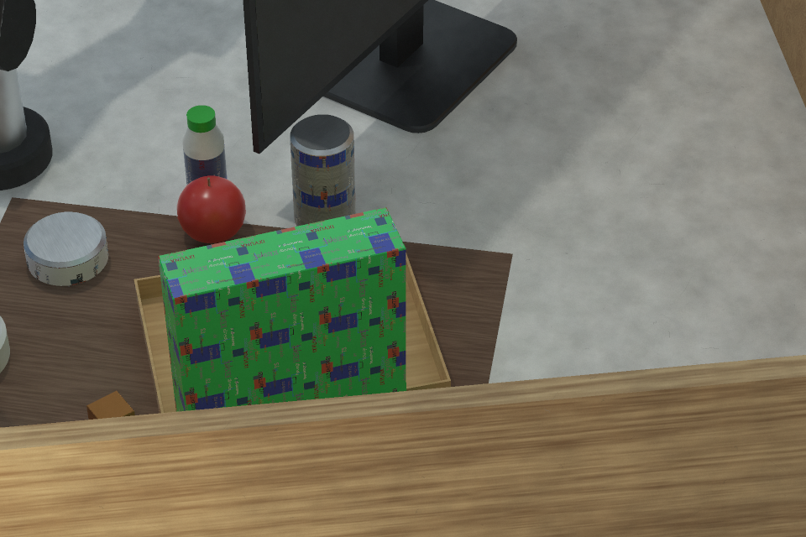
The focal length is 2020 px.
Q1. What is the depth value of the can at (322,169) (cm)?
A1. 207 cm

Q2. Compute the depth of the bottle at (203,145) in camera coordinates. [cm]
A2. 212 cm

Q3. Figure out whether the surface at (505,373) or the surface at (483,96) is nearer the camera.
A3. The surface at (505,373)

Q4. Say the depth of the surface at (663,230). [cm]
A4. 215 cm

